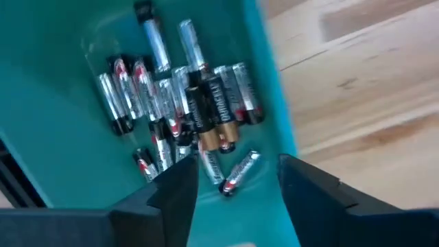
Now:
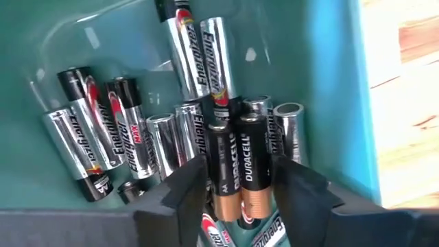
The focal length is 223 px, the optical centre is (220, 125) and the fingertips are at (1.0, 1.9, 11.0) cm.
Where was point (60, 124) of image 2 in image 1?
[104, 84]
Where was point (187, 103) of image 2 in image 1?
[178, 67]
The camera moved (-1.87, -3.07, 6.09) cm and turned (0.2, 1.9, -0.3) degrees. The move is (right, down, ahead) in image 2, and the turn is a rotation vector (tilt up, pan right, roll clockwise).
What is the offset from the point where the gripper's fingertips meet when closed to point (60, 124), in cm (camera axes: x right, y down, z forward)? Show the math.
In image 1: (104, 84)
Lens distortion: small
Without the rotation = (104, 84) rotated by (-0.2, -1.9, 0.3) degrees = (95, 83)
Shift in y = 83 − 124 = -41 px
Pixels from centre = 83 − 125 = -42 px
Depth = (focal length × move down − pixels from centre × move ahead) / shift = (223 × (-3.07) − (-42) × 6.09) / (-41) = (-684.61 − (-255.78)) / (-41) = -428.83 / (-41) = 10.5 cm
Right of the camera = (x − centre x) × depth / focal length = (60 − 220) × 10.5 / 223 = -7.5 cm
Down from the camera = (y − centre y) × depth / focal length = (124 − 125) × 10.5 / 223 = 0.0 cm
From the fingertips = (right, down, depth) − fingertips = (-7.5, 0.0, 10.5) − (1.0, 1.9, 11.0) = (-8.5, -1.9, -0.5) cm
Between the fingers? no
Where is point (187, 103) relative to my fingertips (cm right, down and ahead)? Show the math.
In image 1: (178, 67)
Lens distortion: small
Without the rotation = (178, 67) rotated by (-0.2, -1.9, 0.3) degrees = (171, 67)
Shift in y = 67 − 103 = -36 px
Pixels from centre = 67 − 125 = -58 px
Depth = (focal length × move down − pixels from centre × move ahead) / shift = (223 × (-3.07) − (-58) × 6.09) / (-36) = (-684.61 − (-353.22)) / (-36) = -331.39 / (-36) = 9.2 cm
Right of the camera = (x − centre x) × depth / focal length = (187 − 220) × 9.2 / 223 = -1.4 cm
Down from the camera = (y − centre y) × depth / focal length = (103 − 125) × 9.2 / 223 = -0.9 cm
From the fingertips = (right, down, depth) − fingertips = (-1.4, -0.9, 9.2) − (1.0, 1.9, 11.0) = (-2.4, -2.8, -1.8) cm
Between the fingers? no
